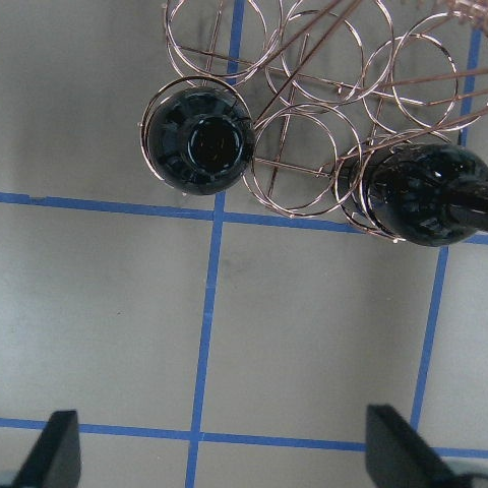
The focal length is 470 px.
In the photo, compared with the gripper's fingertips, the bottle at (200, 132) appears higher.
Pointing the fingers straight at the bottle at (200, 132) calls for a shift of 0.2 inches left and 4.1 inches up.
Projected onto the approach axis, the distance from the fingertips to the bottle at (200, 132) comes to 2.3 inches.
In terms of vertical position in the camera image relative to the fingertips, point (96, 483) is further down.
